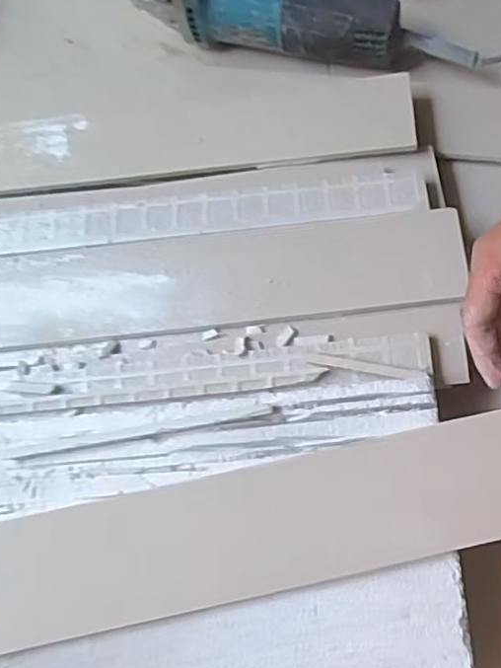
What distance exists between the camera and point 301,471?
0.40m

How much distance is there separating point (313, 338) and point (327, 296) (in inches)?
1.49

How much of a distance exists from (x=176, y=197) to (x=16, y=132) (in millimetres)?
181

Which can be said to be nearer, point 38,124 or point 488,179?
point 488,179

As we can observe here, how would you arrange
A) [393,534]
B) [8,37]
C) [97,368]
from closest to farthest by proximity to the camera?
[393,534], [97,368], [8,37]

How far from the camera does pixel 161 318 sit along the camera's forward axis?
49.0 centimetres

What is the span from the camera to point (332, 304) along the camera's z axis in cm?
46.8

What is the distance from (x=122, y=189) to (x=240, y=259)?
12.8cm

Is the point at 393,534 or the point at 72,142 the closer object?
the point at 393,534

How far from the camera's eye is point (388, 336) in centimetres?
43.7

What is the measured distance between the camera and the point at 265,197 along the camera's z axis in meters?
0.51

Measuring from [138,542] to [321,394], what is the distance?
0.16m

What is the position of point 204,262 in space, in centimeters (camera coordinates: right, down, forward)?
(-3.1, -5.4, 49.9)

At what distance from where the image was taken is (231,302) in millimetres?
485

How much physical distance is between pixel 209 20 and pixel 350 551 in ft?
1.53

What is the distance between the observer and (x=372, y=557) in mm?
364

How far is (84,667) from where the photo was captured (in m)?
0.38

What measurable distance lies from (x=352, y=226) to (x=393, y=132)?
0.09 m

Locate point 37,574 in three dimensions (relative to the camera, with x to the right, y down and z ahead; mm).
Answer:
(-148, 175, 472)

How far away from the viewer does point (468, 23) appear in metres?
0.61

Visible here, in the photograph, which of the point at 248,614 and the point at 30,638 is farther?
the point at 30,638

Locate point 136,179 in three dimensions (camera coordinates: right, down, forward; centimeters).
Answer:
(-9.1, -13.0, 56.4)

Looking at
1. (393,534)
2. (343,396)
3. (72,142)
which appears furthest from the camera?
(72,142)
